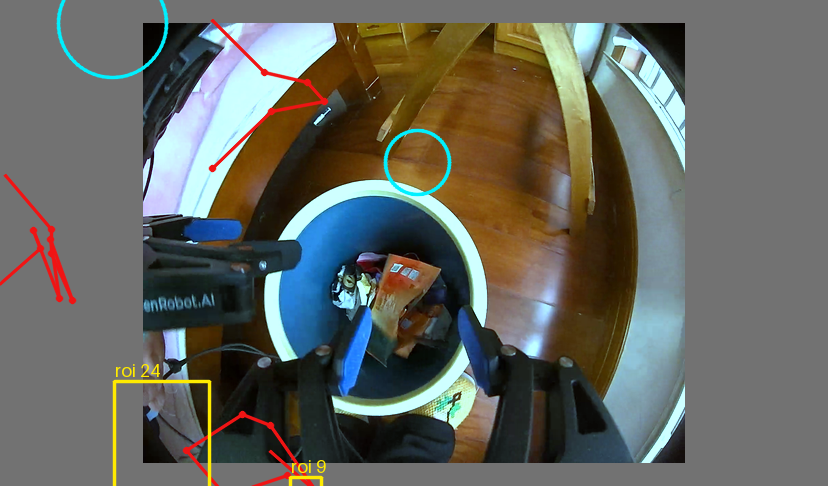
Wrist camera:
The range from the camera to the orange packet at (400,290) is 25.5 cm.
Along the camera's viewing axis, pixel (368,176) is 50.2 cm out.
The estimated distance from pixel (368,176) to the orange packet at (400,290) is 36.6 cm.
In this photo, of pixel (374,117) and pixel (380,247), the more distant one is pixel (374,117).
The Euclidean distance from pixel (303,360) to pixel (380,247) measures 28.5 cm.
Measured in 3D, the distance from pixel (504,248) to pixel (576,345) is 30.9 cm.
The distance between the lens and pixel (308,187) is 52.6 cm.
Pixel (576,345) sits 34.9 cm from the camera.
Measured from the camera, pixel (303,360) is 6.8 cm away.
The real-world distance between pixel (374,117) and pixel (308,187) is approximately 30.5 cm.
